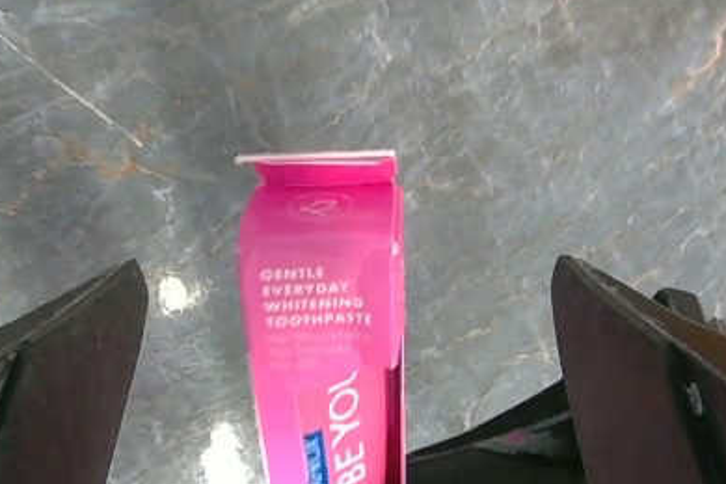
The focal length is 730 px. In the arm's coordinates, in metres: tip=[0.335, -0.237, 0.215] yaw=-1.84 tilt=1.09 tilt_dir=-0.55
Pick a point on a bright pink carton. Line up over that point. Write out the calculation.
Bright pink carton: at (321, 274)
Spot straight below the gripper: (285, 281)
Gap right in the image ≈ 0.008 m
Gap up in the image ≈ 0.002 m
Image right, in the arm's axes = (cos(yaw), sin(yaw)) = (cos(-1.84), sin(-1.84)) = (-0.266, -0.964)
Image up, in the arm's axes = (-sin(yaw), cos(yaw)) = (0.964, -0.266)
Move = gap right · image right + gap up · image up = 0.008 · (-0.266, -0.964) + 0.002 · (0.964, -0.266) = (0.000, -0.008) m
Target = tip + move = (0.335, -0.237) + (0.000, -0.008) = (0.335, -0.245) m
Length of the move = √(0.000² + (-0.008)²) = 0.008 m
Lined up to begin with (within 0.02 m)? 0.008 < 0.02, so yes
